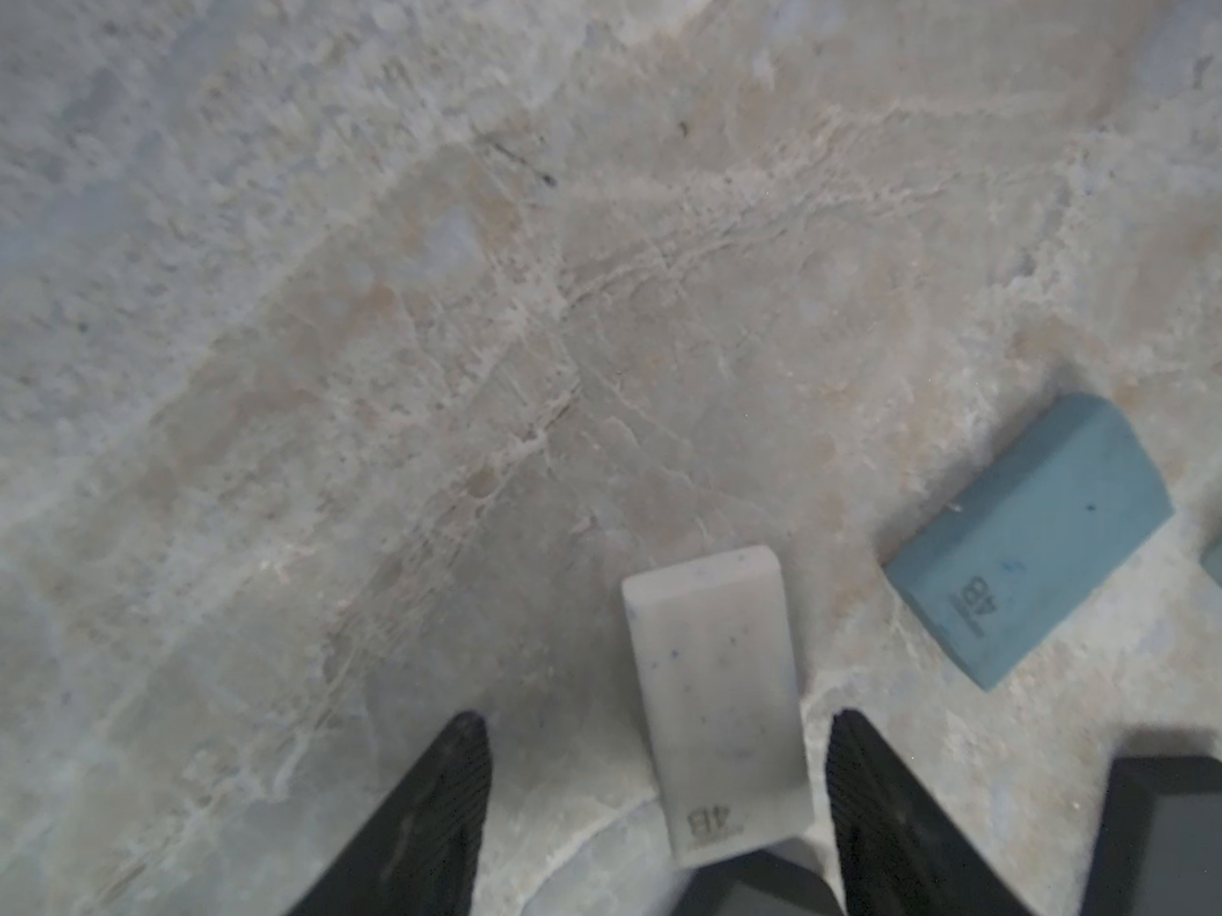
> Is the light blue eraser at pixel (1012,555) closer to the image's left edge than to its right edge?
No.
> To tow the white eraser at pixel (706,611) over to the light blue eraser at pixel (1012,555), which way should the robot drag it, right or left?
Right.
